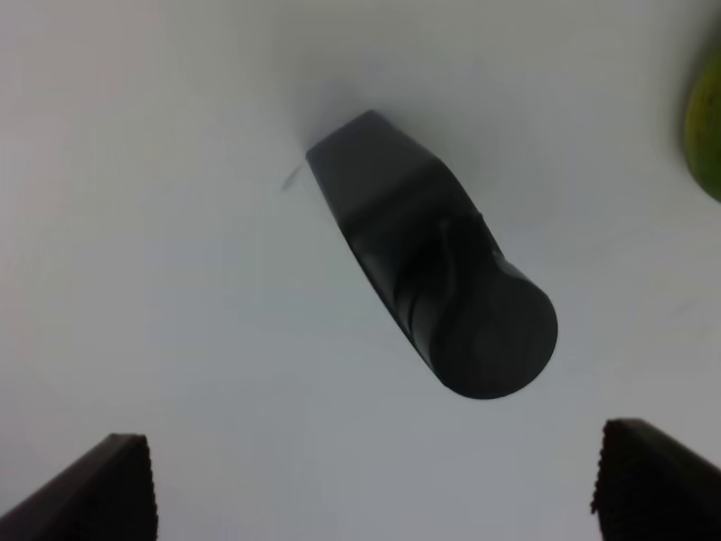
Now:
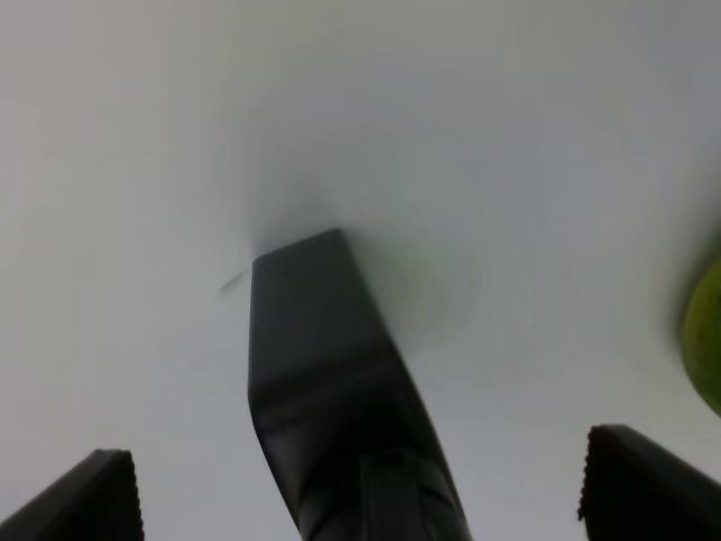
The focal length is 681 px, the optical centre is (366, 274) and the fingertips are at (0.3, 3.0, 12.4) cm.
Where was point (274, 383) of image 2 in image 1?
[358, 215]
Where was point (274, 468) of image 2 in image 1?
[372, 280]
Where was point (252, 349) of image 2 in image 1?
[332, 204]
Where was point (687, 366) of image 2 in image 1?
[691, 169]
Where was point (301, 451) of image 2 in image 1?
[389, 262]
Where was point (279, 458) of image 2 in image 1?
[374, 271]
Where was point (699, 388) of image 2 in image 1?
[702, 184]
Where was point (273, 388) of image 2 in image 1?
[358, 219]
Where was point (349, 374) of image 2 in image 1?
[415, 199]
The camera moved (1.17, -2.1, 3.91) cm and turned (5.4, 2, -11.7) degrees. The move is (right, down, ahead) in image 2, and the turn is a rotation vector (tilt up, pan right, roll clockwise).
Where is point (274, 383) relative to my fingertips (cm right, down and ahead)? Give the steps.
In image 1: (358, 215)
Lens distortion: small
Without the rotation = (358, 215) rotated by (-5.4, -2, 11.7) degrees = (340, 276)
Shift in y = 276 - 383 = -107 px
Pixels from centre = 276 - 274 = 2 px
Depth = (focal length * move down - pixels from centre * move ahead) / shift = (681 * (-2.1) - 2 * 3.91) / (-107) = (-1430.1 - 7.82) / (-107) = -1437.92 / (-107) = 13.4 cm
Right of the camera = (x - centre x) * depth / focal length = (274 - 366) * 13.4 / 681 = -1.8 cm
Down from the camera = (y - centre y) * depth / focal length = (383 - 274) * 13.4 / 681 = 2.1 cm
Offset = (right, down, depth) - fingertips = (-1.8, 2.1, 13.4) - (0.3, 3.0, 12.4) = (-2.1, -0.9, 1.0) cm
Between the fingers? maybe
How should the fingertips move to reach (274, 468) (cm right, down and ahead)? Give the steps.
In image 1: (372, 280)
Lens distortion: small
Without the rotation = (372, 280) rotated by (-5.4, -2, 11.7) degrees = (340, 343)
Shift in y = 343 - 468 = -125 px
Pixels from centre = 343 - 274 = 69 px
Depth = (focal length * move down - pixels from centre * move ahead) / shift = (681 * (-2.1) - 69 * 3.91) / (-125) = (-1430.1 - 269.79) / (-125) = -1699.89 / (-125) = 13.6 cm
Right of the camera = (x - centre x) * depth / focal length = (274 - 366) * 13.6 / 681 = -1.8 cm
Down from the camera = (y - centre y) * depth / focal length = (468 - 274) * 13.6 / 681 = 3.9 cm
Offset = (right, down, depth) - fingertips = (-1.8, 3.9, 13.6) - (0.3, 3.0, 12.4) = (-2.1, 0.9, 1.2) cm
Between the fingers? maybe
